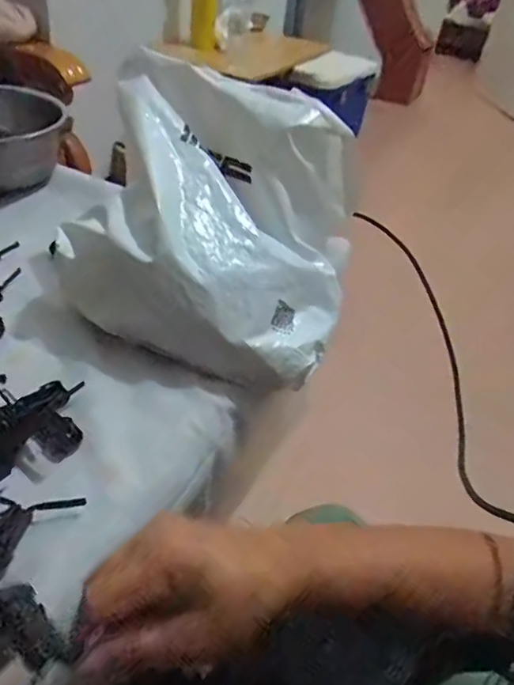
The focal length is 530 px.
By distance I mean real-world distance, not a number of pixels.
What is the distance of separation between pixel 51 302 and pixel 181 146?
20.8 centimetres

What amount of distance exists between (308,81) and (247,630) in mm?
2319

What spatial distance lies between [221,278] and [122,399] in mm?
143

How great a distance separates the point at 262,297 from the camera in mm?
515

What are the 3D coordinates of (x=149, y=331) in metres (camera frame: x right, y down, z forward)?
(-0.101, -0.011, 0.501)

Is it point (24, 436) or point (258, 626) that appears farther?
point (24, 436)

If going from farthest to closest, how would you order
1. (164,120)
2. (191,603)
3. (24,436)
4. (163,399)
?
(164,120), (163,399), (24,436), (191,603)

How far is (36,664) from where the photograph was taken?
0.236m

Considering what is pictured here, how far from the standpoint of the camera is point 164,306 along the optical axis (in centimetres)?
48.7

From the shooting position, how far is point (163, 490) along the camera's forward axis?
1.317 feet

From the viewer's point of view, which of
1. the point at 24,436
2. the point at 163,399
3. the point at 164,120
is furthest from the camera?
the point at 164,120

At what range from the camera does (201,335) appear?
1.613 ft

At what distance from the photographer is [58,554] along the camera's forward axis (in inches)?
14.26

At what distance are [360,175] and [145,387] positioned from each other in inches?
14.30

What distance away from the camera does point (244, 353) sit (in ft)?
1.622

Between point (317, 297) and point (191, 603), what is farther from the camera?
point (317, 297)

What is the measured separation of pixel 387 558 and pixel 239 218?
341 mm

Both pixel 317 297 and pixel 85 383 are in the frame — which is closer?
pixel 85 383

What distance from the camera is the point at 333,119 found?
1.802 feet

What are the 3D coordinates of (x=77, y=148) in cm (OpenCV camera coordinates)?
(-52.4, -56.6, 154.6)

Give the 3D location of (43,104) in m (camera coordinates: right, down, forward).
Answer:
(-0.308, -0.345, 0.767)

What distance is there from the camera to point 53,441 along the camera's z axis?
0.433m

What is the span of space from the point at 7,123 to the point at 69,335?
1.386ft
